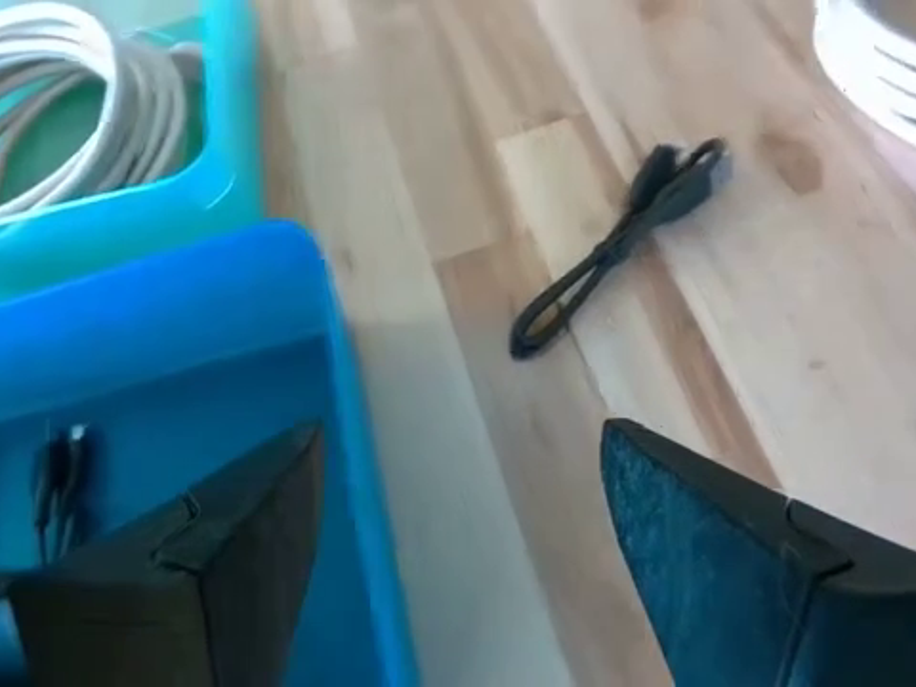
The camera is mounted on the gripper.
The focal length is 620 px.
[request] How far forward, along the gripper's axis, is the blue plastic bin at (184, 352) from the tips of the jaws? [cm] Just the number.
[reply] 14.0
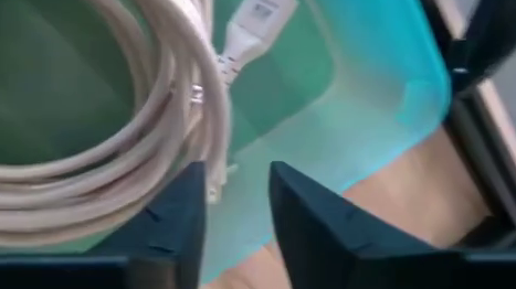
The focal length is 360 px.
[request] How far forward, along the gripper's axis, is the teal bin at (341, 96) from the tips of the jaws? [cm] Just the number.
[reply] 9.4
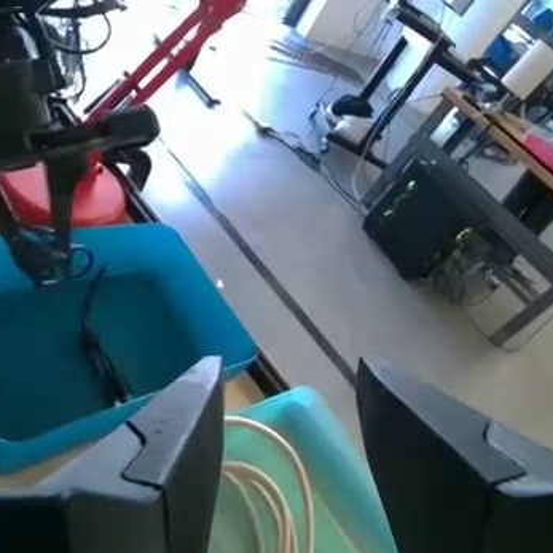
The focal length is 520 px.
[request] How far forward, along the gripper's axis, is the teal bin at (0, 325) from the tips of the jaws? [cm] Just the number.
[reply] 32.2
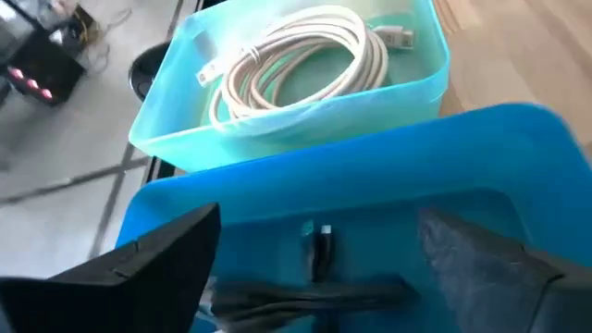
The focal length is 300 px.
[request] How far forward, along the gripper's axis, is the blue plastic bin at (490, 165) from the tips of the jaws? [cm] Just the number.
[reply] 6.9
